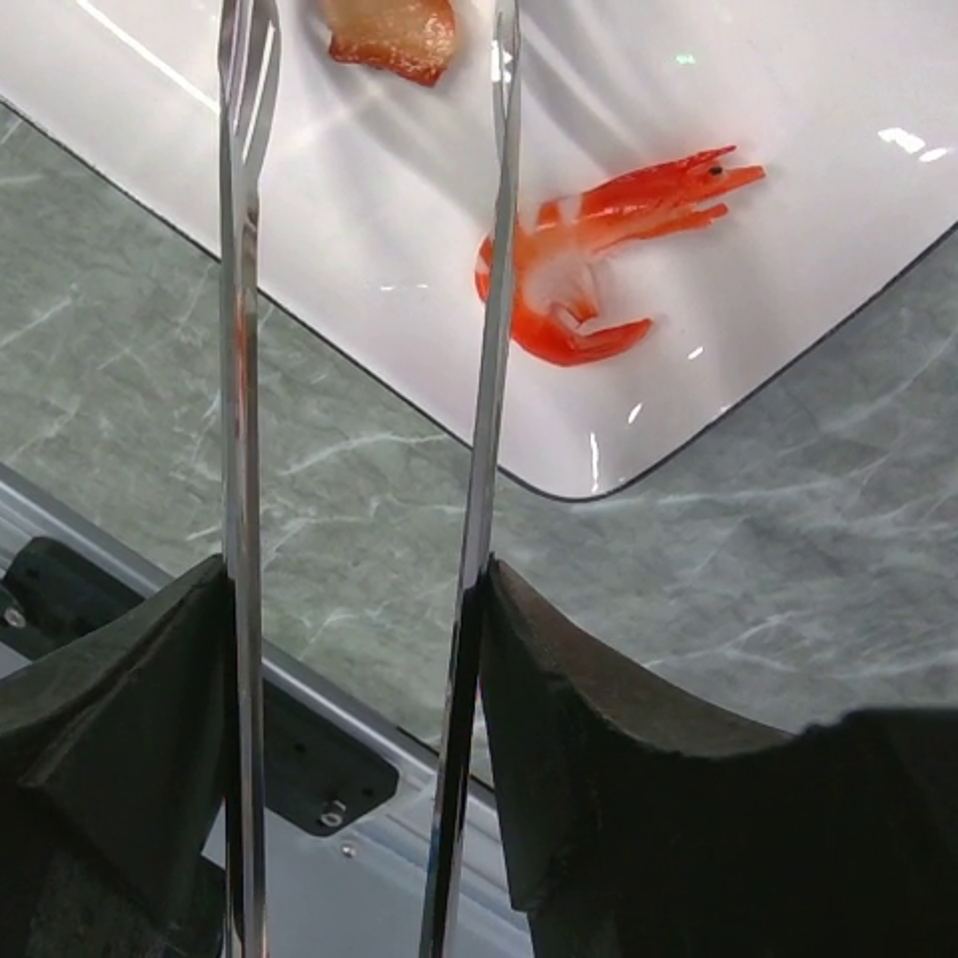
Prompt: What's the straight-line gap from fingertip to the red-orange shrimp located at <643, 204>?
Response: 11.8 cm

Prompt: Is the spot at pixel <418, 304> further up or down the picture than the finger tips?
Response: Up

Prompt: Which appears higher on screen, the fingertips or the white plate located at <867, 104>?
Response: The white plate located at <867, 104>

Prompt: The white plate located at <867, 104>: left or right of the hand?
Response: Right

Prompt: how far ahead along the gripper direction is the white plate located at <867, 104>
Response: 9.1 cm

